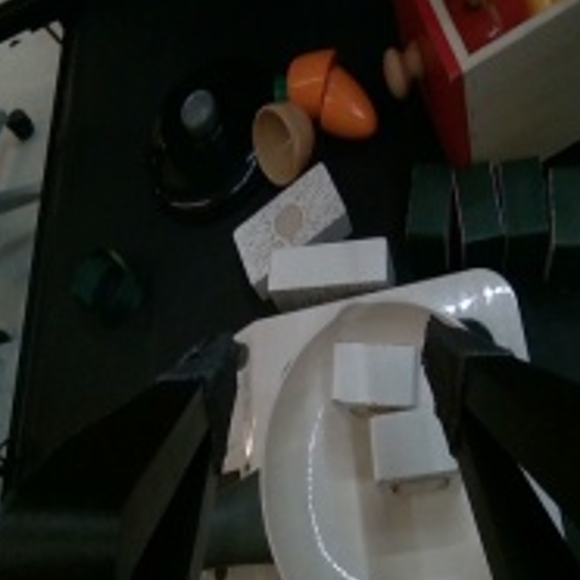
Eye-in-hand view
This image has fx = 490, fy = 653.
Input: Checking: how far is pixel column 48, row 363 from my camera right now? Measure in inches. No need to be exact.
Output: 17 inches
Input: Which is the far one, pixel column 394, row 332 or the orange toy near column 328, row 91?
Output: the orange toy near column 328, row 91
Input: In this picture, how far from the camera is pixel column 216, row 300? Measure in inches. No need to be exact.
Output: 16 inches
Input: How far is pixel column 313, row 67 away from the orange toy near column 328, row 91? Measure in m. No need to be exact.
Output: 0.02 metres
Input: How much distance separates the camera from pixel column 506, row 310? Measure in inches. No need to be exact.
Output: 12 inches
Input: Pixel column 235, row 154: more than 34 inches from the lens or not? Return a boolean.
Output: false
